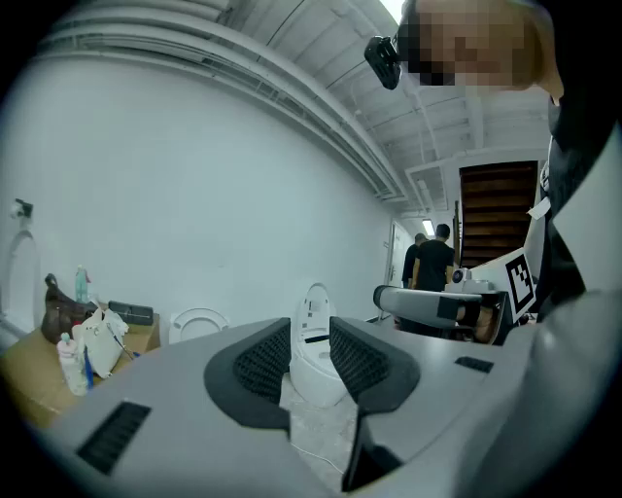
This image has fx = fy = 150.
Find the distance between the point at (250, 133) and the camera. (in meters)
~1.068 meters

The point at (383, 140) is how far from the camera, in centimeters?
~167.7 centimeters

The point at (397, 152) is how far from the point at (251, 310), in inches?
~105.7 inches

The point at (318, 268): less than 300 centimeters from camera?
Yes

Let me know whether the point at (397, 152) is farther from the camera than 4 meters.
No

